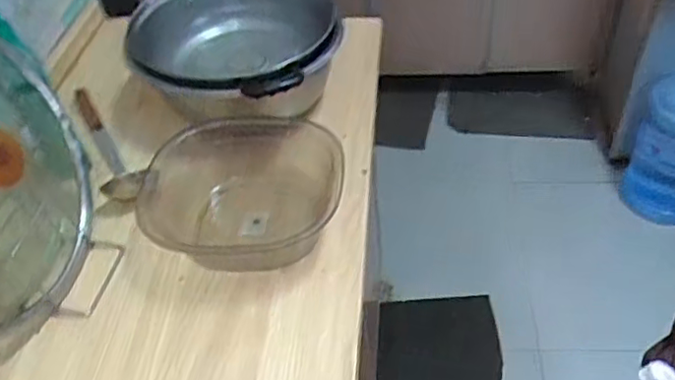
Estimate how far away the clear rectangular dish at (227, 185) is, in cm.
70.5
